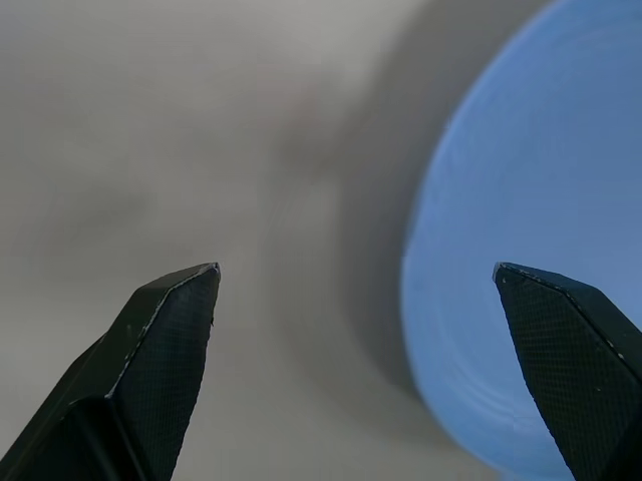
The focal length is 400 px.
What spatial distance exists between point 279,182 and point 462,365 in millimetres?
92

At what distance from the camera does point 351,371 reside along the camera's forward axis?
138 mm

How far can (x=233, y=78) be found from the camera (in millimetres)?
110

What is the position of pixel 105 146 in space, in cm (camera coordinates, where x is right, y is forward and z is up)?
(-5.8, 10.8, 2.7)

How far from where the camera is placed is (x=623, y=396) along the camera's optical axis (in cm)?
6.0

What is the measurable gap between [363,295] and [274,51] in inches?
3.14

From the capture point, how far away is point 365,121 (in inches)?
4.67

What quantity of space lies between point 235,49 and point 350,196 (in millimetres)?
53

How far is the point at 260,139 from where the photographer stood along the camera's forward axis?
116 mm

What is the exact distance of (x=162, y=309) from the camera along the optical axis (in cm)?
7.1

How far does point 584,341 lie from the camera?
6.9 centimetres

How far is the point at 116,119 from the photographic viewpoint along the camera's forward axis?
107 mm

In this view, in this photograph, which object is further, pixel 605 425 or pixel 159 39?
pixel 159 39

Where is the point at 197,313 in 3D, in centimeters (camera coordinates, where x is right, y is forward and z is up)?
(-2.7, 8.7, -1.5)

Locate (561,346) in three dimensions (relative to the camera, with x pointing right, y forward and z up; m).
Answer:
(0.046, 0.075, -0.020)

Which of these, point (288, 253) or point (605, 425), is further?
point (288, 253)

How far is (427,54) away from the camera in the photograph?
0.115 metres

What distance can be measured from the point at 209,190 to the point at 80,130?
37 millimetres

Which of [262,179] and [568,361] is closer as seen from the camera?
[568,361]

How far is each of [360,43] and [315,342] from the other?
0.308ft

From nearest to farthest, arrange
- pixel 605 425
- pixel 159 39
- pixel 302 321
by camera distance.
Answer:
pixel 605 425 → pixel 159 39 → pixel 302 321

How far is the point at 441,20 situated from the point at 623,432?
0.108 meters

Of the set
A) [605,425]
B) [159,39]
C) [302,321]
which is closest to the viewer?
[605,425]
